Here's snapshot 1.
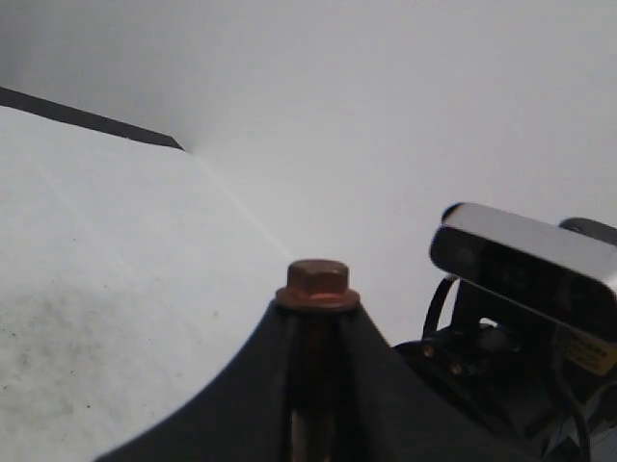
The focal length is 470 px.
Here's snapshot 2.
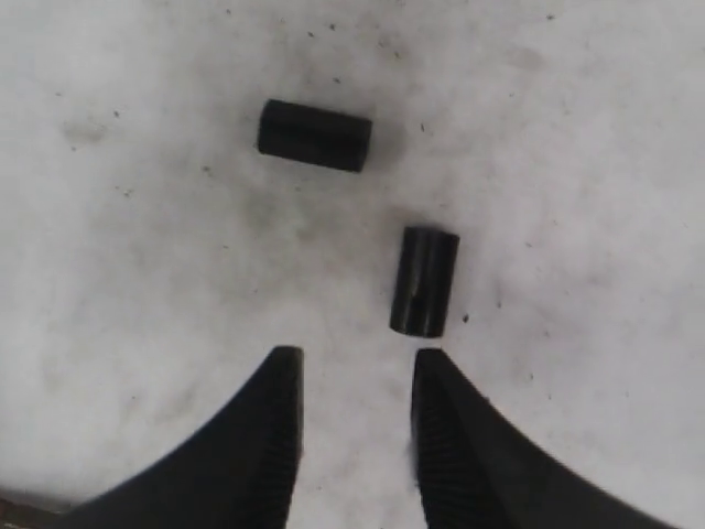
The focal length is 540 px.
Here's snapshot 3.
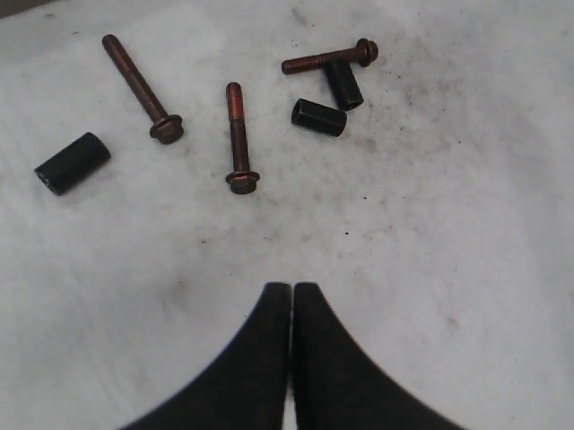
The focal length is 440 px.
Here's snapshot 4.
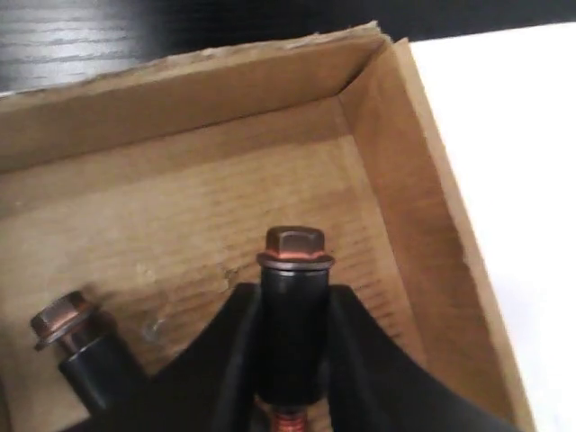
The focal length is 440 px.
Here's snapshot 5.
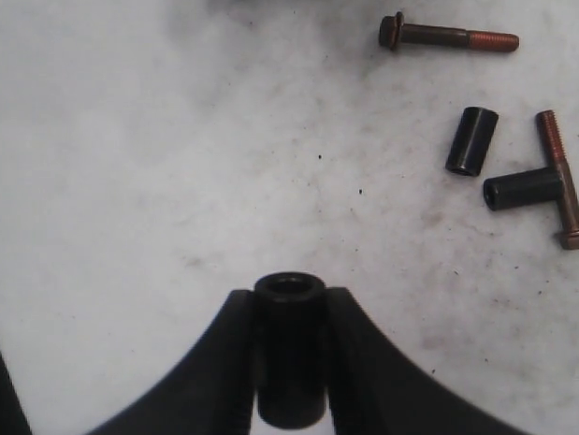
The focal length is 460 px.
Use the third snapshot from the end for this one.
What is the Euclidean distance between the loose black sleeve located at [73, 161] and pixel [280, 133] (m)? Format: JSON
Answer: {"result_m": 0.125}
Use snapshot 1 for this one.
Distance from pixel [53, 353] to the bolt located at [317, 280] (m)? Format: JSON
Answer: {"result_m": 0.302}
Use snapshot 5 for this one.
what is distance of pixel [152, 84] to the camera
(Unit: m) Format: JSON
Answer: {"result_m": 0.258}
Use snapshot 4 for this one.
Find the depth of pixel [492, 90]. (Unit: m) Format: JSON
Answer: {"result_m": 0.203}
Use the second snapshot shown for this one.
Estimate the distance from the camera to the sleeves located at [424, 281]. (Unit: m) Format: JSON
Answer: {"result_m": 0.170}
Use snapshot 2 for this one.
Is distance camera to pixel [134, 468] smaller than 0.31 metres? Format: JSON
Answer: {"result": true}
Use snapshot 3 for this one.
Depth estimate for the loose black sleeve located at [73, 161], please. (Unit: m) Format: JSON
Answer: {"result_m": 0.229}
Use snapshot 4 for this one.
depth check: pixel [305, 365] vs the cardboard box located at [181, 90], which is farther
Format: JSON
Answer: {"result": "cardboard box located at [181, 90]"}
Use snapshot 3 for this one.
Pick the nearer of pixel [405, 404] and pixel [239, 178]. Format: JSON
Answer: {"result": "pixel [405, 404]"}
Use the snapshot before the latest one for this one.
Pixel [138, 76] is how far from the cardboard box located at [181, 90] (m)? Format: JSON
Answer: {"result_m": 0.014}
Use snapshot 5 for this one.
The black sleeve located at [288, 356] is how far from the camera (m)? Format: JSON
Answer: {"result_m": 0.109}
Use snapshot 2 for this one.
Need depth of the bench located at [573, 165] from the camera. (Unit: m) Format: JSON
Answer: {"result_m": 0.179}
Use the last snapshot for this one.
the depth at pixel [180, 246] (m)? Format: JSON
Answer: {"result_m": 0.258}
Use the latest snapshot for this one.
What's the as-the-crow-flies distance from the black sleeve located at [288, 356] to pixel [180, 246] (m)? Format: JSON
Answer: {"result_m": 0.162}
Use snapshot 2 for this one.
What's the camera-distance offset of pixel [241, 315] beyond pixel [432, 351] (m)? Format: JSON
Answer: {"result_m": 0.071}
